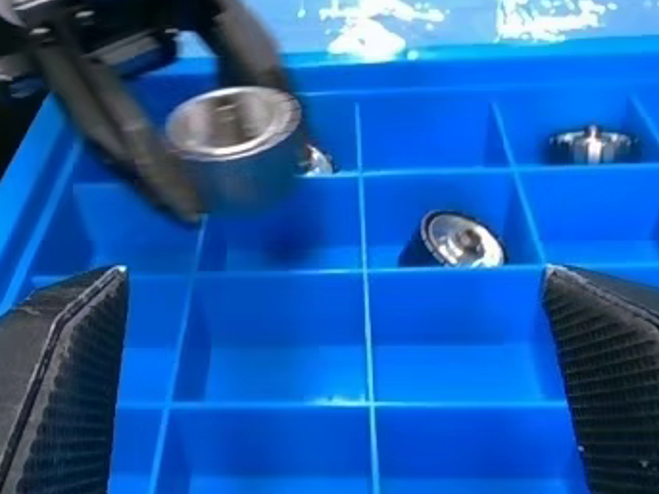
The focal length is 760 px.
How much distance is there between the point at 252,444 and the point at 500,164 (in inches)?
5.71

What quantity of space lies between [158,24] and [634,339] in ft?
0.675

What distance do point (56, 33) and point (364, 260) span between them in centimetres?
11.9

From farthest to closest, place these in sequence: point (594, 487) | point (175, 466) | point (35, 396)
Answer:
point (175, 466) > point (594, 487) > point (35, 396)

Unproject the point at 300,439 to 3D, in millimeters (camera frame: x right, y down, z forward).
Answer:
(-8, 52, 209)

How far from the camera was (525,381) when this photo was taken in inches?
9.56

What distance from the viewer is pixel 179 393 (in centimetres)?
21.6

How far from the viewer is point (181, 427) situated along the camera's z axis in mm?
208

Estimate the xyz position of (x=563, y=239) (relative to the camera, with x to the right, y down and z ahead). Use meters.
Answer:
(0.084, -0.003, 0.284)

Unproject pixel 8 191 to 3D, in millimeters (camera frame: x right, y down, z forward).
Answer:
(-108, -19, 247)

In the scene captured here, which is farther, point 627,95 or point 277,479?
point 627,95

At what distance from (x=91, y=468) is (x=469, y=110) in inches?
9.96

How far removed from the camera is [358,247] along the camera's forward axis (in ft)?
0.937

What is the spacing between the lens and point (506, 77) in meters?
0.301

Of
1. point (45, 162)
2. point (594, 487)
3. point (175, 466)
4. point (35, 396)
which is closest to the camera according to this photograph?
point (35, 396)

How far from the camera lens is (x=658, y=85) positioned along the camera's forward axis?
0.988ft

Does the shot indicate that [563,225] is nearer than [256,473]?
No

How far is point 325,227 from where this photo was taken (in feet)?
0.923

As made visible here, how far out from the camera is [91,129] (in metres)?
0.210

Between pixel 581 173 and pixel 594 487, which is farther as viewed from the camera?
pixel 581 173

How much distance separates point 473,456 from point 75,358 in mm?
155

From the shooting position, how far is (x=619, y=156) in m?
0.292

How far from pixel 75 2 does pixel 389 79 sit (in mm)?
127
